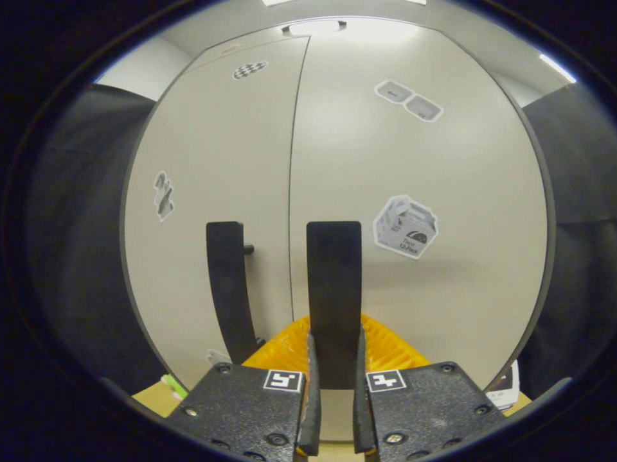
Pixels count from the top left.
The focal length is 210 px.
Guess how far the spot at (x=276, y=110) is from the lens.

approximately 15.9 cm

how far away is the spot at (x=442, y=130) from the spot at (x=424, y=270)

approximately 13.3 cm

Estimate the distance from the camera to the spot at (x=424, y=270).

approximately 13.1 cm

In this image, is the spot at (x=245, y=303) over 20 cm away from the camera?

nope

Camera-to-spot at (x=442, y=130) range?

approximately 12.6 cm

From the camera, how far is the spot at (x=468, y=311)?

approximately 12.1 cm

